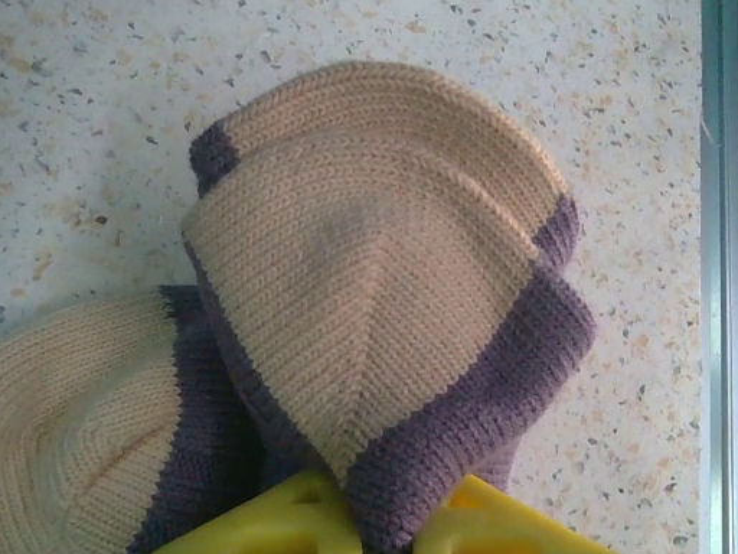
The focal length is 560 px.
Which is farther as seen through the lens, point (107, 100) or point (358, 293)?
point (107, 100)

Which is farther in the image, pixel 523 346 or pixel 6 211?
pixel 6 211

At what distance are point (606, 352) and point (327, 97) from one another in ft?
0.373

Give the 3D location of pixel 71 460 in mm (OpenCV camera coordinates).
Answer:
(-47, 29, 87)

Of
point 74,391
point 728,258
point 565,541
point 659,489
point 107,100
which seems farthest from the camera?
point 728,258

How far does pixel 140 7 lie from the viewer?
0.453 ft

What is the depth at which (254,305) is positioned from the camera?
0.080 m

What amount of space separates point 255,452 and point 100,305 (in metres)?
0.043

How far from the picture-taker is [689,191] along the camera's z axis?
0.186m

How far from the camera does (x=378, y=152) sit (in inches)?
3.22

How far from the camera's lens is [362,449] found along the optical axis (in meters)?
0.074

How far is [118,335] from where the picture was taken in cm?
10.6

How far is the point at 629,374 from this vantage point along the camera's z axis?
15.7 centimetres

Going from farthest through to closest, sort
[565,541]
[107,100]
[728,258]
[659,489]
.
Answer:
[728,258]
[659,489]
[107,100]
[565,541]

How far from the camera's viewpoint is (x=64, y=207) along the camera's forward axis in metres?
0.119

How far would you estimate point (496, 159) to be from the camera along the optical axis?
84 mm

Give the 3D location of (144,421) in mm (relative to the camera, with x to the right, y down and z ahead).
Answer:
(-37, 24, 91)

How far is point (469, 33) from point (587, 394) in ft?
0.366

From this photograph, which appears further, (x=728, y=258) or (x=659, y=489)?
(x=728, y=258)

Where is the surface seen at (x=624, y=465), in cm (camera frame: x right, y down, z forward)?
(6.9, 5.1, 14.8)

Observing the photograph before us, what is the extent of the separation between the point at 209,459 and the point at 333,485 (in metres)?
0.025

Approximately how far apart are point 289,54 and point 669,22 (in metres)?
0.149

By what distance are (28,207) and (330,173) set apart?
7.4 centimetres
